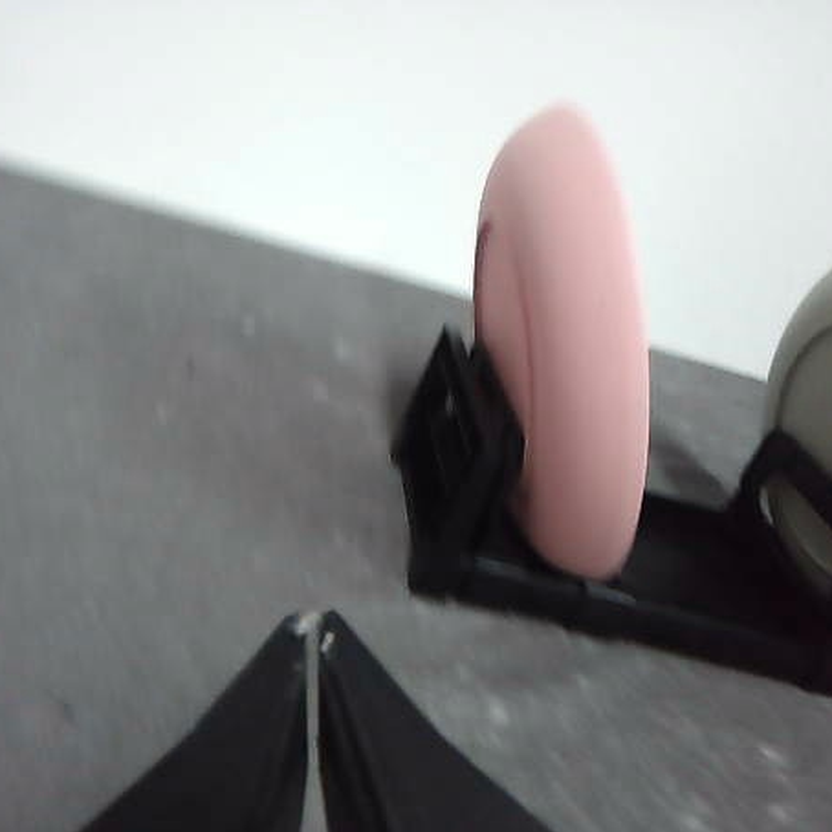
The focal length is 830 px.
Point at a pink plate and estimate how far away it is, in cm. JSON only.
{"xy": [567, 338], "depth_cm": 27.6}
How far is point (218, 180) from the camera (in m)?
0.703
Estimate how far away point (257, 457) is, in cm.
40.2
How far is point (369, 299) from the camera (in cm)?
64.0
